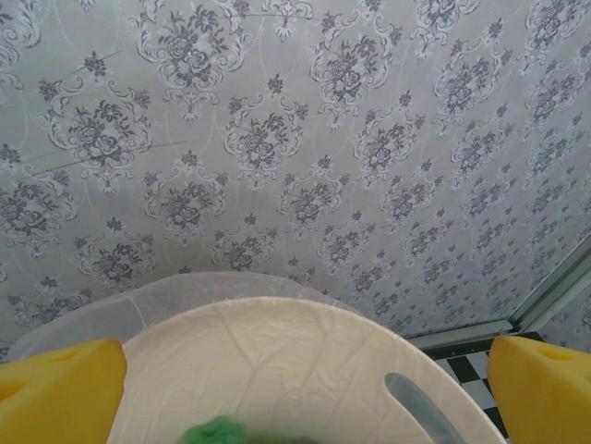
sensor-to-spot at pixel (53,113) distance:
22.9 cm
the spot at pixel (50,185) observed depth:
26.0 cm
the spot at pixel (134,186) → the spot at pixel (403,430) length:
27.6 cm
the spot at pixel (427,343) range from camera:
62.5 cm
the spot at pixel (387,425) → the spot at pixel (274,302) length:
13.8 cm
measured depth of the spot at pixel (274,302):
24.8 cm
